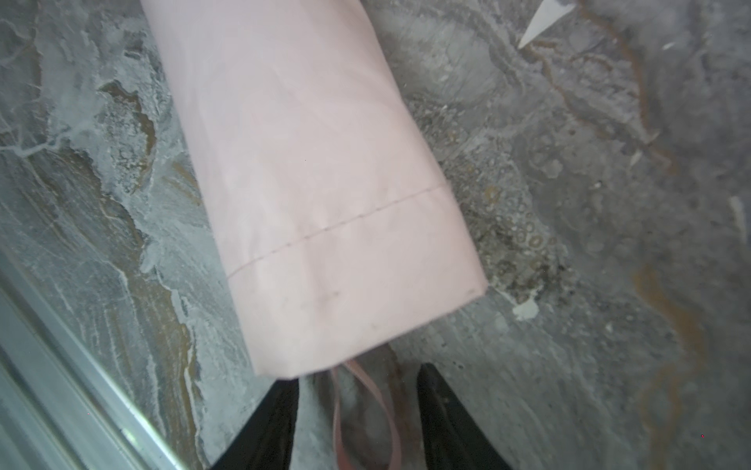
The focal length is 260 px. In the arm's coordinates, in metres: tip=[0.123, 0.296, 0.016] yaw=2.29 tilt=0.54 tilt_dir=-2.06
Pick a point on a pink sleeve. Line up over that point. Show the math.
Pink sleeve: pixel (345, 245)
Going straight down, the gripper lands at: (367, 372)
Gap right in the picture ≈ 0.001 m
Gap up in the picture ≈ 0.045 m
Picture right, in the arm's axes = (cos(yaw), sin(yaw)) = (cos(2.29), sin(2.29)) = (-0.659, 0.752)
Picture up, in the arm's axes = (-sin(yaw), cos(yaw)) = (-0.752, -0.659)
Move = gap right × picture right + gap up × picture up = 0.001 × (-0.659, 0.752) + 0.045 × (-0.752, -0.659) = (-0.034, -0.029) m
New position = tip + move = (0.123, 0.296) + (-0.034, -0.029) = (0.089, 0.267) m
Length of the move = √((-0.034)² + (-0.029)²) = 0.045 m
Lined up already (within 0.02 m)? 0.045 ≥ 0.02, so no
